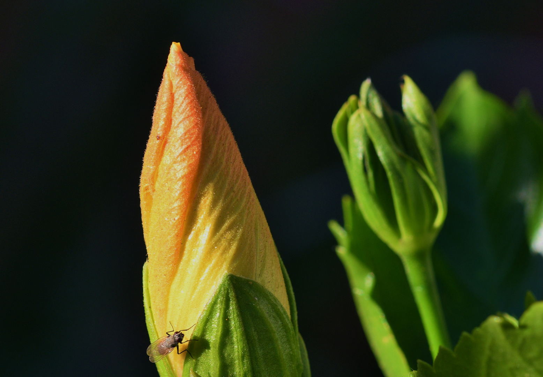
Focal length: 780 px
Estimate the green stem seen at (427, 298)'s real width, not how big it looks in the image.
0.3 centimeters.
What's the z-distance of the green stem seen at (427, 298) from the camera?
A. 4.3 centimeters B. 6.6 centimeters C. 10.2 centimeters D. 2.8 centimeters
C. 10.2 centimeters
